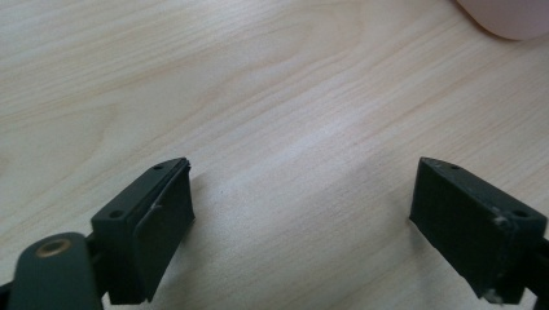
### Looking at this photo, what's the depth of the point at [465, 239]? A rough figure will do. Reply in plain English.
The point at [465, 239] is at a depth of 0.07 m.

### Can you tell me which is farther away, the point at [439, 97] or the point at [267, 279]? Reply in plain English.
Measured from the camera, the farther of the point at [439, 97] and the point at [267, 279] is the point at [439, 97].

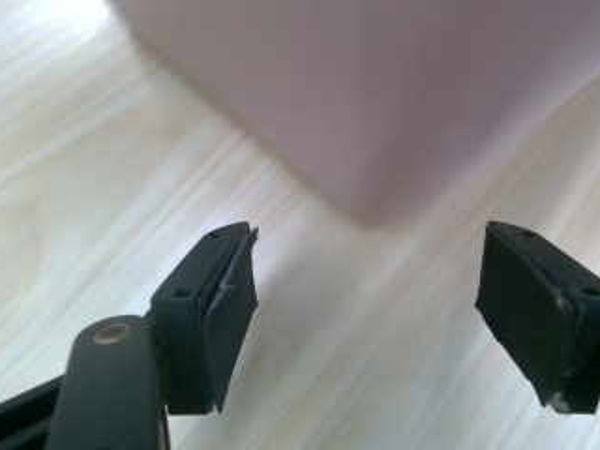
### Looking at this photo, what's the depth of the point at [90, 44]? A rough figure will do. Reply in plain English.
The point at [90, 44] is at a depth of 0.16 m.

